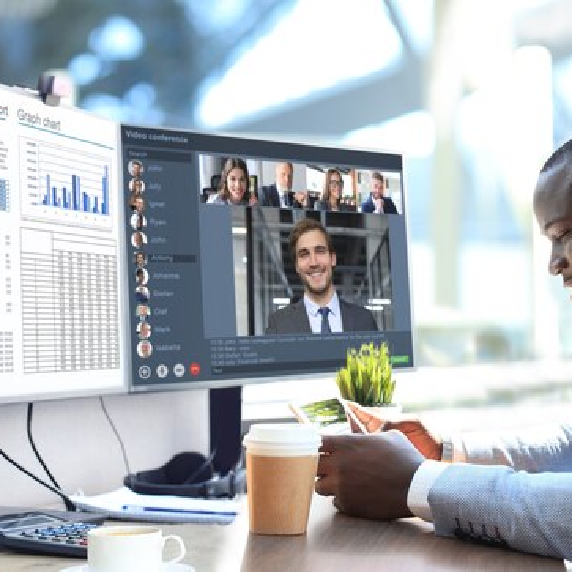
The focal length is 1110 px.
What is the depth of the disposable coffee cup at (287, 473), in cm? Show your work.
Opposite edges: (282, 423), (282, 536)
True size ≈ 11.7 cm
Size in the image = 536 − 423 = 113 px
Distance from the camera = focal length × true size / size in the image = 1110 × 11.7 / 113 = 114.9 cm
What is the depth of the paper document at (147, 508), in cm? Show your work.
Opposite edges: (70, 499), (241, 512)
True size ≈ 21.0 cm
Size in the image = √((241 − 70)² + (512 − 499)²) = 171 px
Distance from the camera = focal length × true size / size in the image = 1110 × 21.0 / 171 = 136.3 cm
